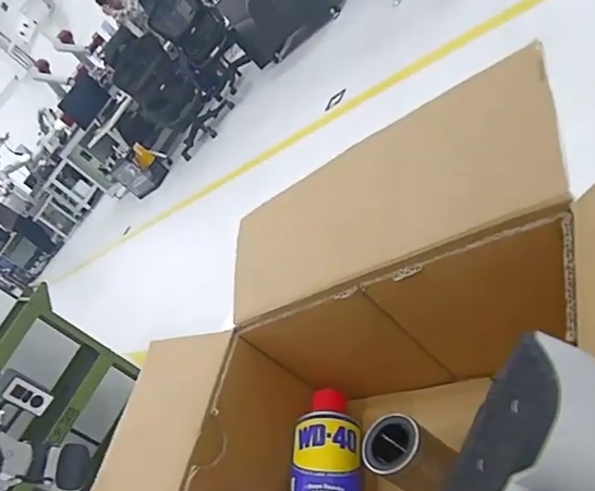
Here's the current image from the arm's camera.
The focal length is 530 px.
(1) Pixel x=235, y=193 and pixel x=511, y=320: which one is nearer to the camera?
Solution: Between pixel x=235, y=193 and pixel x=511, y=320, the one more in the foreground is pixel x=511, y=320.
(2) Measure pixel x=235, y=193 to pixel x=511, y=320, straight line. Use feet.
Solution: The Euclidean distance from pixel x=235, y=193 to pixel x=511, y=320 measures 9.0 ft.
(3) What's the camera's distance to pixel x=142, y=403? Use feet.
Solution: Seen from the camera, pixel x=142, y=403 lies at a depth of 1.7 ft.
